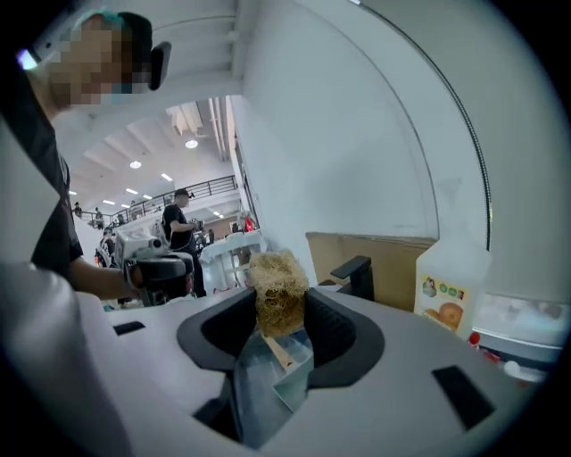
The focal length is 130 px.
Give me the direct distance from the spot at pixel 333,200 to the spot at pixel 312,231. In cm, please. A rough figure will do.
approximately 25 centimeters
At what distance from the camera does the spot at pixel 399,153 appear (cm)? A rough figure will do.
approximately 22 centimeters
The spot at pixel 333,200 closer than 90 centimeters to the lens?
yes
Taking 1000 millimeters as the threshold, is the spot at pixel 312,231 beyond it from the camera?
no
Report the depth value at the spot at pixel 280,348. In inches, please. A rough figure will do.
approximately 13 inches
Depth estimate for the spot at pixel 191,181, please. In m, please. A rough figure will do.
approximately 5.03 meters
